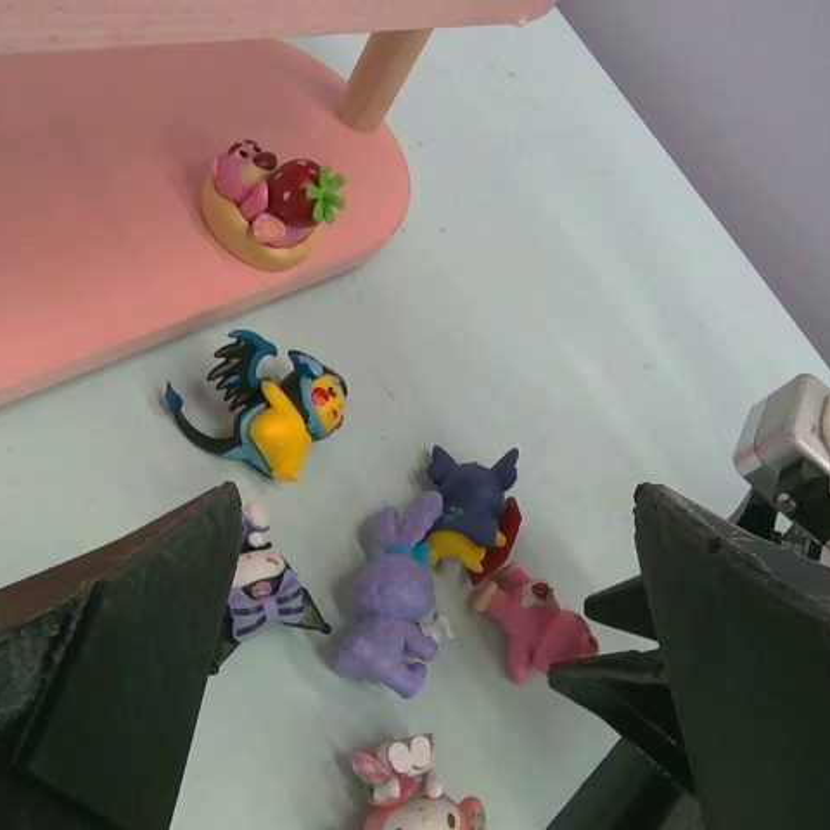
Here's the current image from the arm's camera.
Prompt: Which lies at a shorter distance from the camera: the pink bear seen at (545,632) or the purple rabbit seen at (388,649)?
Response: the purple rabbit

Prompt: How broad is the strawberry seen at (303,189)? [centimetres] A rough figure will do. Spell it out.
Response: three centimetres

